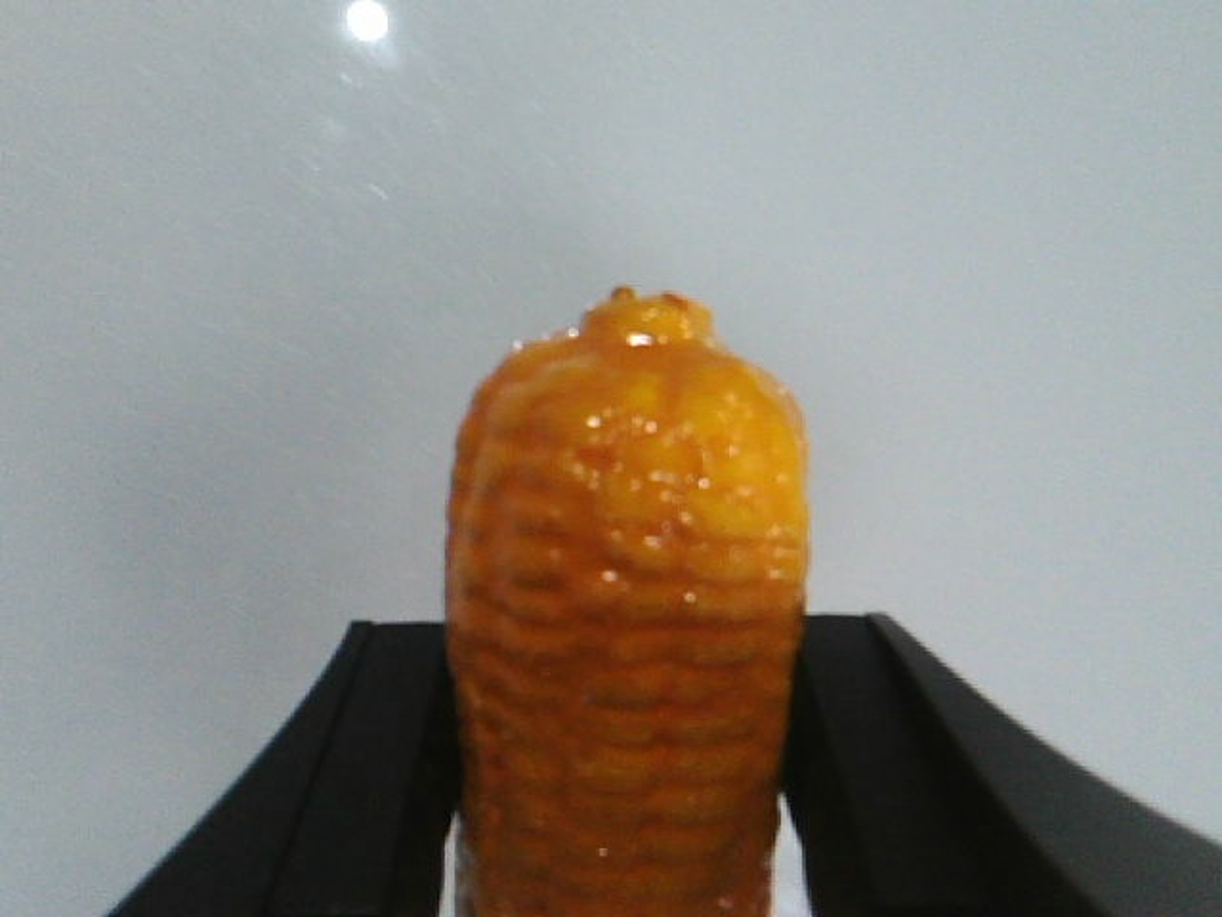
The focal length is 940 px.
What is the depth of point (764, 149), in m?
0.214
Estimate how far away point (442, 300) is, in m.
0.204
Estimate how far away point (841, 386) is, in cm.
21.1
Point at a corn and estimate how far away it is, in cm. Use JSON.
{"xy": [625, 545], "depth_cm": 9.2}
